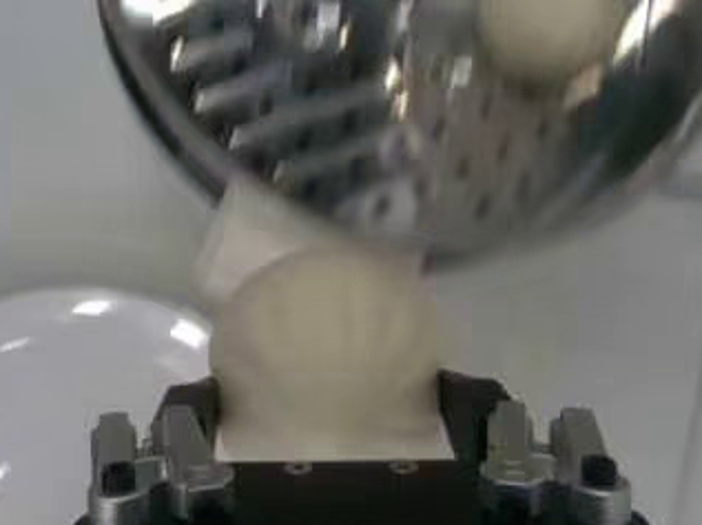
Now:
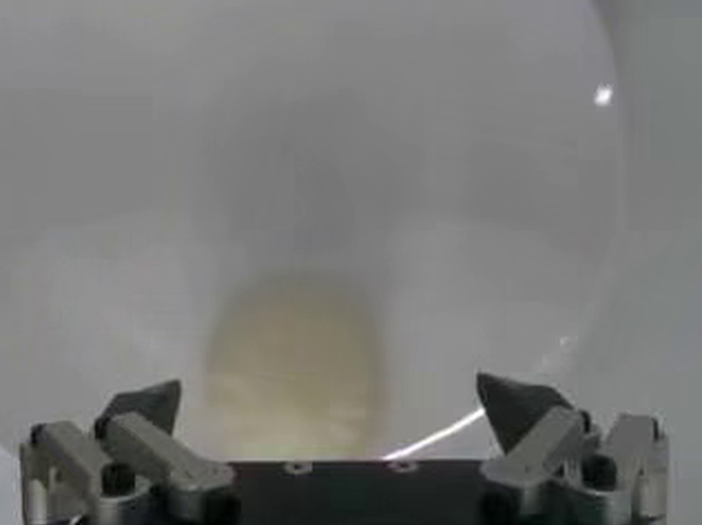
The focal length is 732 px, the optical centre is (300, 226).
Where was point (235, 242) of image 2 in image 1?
out of view
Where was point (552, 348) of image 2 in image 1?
out of view
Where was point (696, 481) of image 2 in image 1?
out of view
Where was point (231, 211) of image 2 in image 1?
out of view
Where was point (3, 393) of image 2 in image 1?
out of view
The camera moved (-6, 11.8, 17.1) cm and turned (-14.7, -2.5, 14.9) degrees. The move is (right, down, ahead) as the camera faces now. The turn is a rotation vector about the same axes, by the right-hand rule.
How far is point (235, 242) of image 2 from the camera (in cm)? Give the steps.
In image 1: out of view, so can't triangulate
Depth by eye: about 32.7 cm
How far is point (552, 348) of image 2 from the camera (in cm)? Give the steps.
In image 1: out of view, so can't triangulate
Depth by eye: about 33.6 cm
